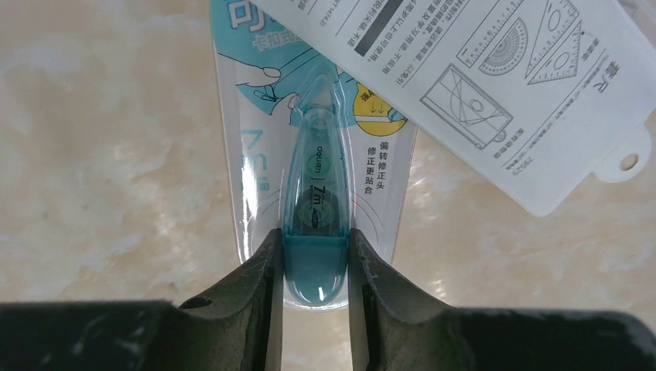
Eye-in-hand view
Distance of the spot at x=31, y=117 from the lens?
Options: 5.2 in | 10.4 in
5.2 in
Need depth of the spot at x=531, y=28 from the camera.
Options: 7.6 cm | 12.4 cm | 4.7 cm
12.4 cm
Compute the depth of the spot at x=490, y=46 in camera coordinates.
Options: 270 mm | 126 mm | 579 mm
126 mm
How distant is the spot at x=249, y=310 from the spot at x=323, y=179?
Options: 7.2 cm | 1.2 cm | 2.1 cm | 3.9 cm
7.2 cm
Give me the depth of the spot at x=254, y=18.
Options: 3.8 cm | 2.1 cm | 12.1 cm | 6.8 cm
12.1 cm
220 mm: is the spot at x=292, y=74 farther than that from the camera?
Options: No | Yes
No
